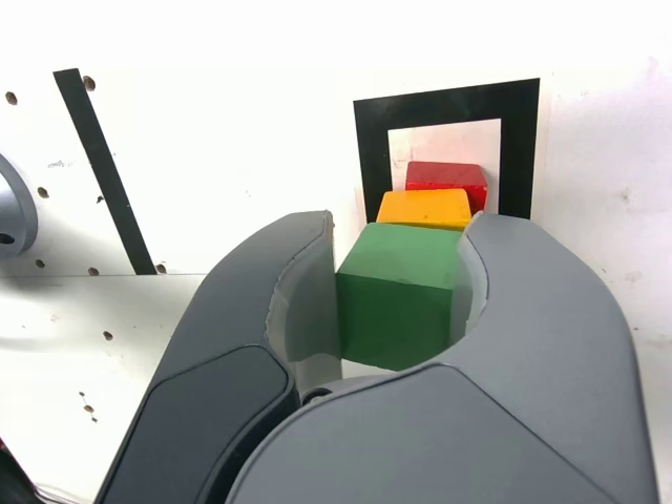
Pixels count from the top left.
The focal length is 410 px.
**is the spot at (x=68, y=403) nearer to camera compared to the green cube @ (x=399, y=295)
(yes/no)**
no

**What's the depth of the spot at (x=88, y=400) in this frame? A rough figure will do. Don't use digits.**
four hundred seventeen millimetres

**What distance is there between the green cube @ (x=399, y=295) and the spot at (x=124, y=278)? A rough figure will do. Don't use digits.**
two hundred eighty-two millimetres

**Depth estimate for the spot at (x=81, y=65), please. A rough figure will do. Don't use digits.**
two hundred fifty-four millimetres

